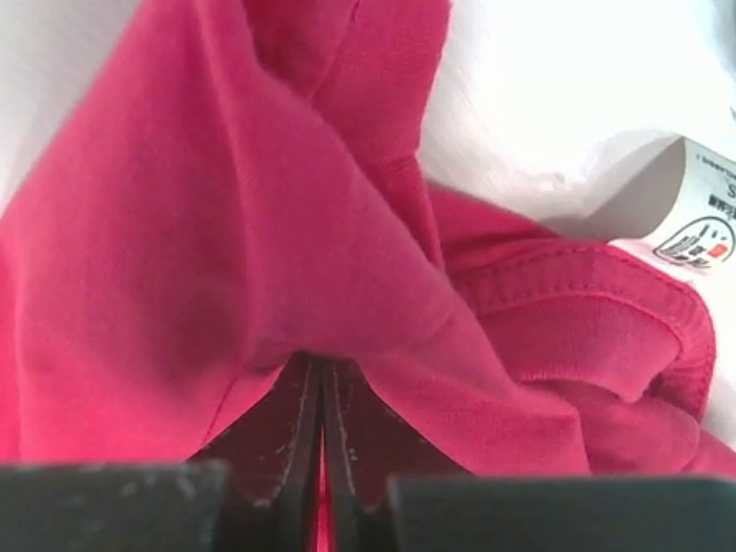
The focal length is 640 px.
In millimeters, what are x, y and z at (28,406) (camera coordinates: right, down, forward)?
(-80, 31, 145)

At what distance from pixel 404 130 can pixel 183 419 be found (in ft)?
0.26

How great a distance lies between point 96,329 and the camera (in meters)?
0.13

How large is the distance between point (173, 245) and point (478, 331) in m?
0.07

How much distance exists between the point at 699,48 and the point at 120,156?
0.10 m

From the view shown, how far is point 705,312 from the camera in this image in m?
0.15

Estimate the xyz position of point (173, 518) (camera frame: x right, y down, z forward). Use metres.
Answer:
(-0.010, 0.012, 0.031)

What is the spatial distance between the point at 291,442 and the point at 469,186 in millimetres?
71

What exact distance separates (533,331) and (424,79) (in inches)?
2.27

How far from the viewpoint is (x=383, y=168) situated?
0.406 ft

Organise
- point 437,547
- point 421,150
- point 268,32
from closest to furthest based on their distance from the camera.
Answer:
point 437,547, point 268,32, point 421,150

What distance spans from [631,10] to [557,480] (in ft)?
0.34

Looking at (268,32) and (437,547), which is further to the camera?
(268,32)

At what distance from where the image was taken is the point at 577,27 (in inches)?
4.48

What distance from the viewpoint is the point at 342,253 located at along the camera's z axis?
4.69 inches

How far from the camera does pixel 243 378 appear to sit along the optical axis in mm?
134

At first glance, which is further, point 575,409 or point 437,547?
point 575,409

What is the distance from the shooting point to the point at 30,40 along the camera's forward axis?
0.377 ft

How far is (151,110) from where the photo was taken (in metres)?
0.11

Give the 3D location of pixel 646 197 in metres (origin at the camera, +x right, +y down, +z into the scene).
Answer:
(0.058, -0.016, 0.136)

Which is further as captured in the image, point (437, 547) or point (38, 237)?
point (38, 237)

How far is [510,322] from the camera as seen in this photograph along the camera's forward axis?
0.14 meters

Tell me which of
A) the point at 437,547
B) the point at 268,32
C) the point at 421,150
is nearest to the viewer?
the point at 437,547
